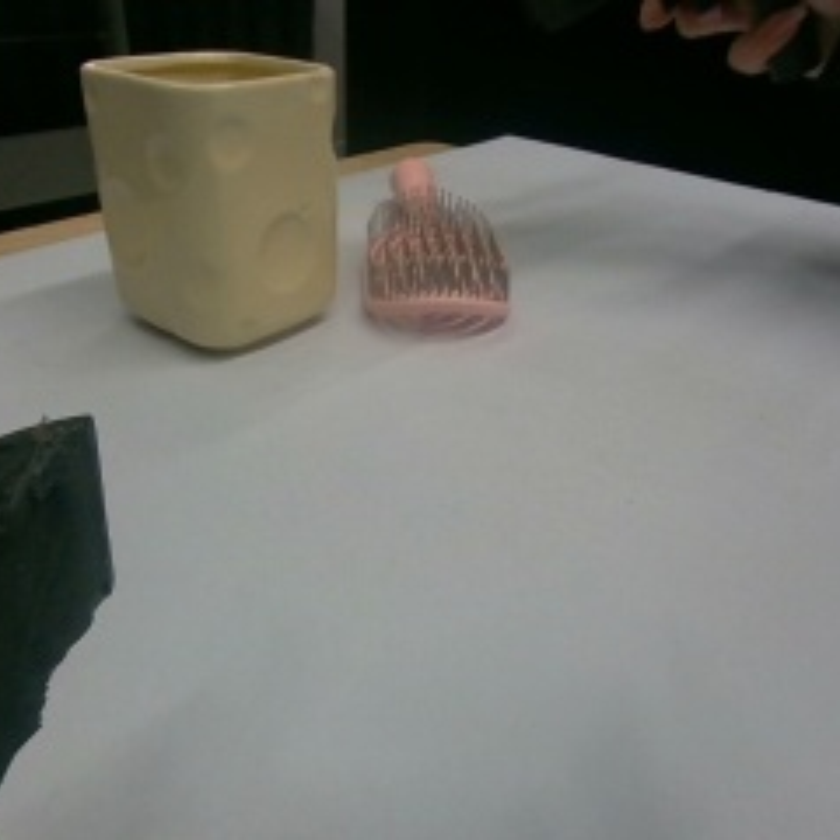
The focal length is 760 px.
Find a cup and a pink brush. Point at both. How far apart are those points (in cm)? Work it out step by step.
Cup: pixel (211, 120), depth ~ 27.4 cm
Pink brush: pixel (439, 267), depth ~ 35.9 cm
Gap in the image plane ~ 9.3 cm
Depth gap = 35.9 - 27.4 = 8.5 cm
Total distance = sqrt(gap in the image plane**2 + depth gap**2) = sqrt(9.3**2 + 8.5**2) = 12.6 cm
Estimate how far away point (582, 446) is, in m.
0.283
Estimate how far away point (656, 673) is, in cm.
19.5
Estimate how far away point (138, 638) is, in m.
0.197
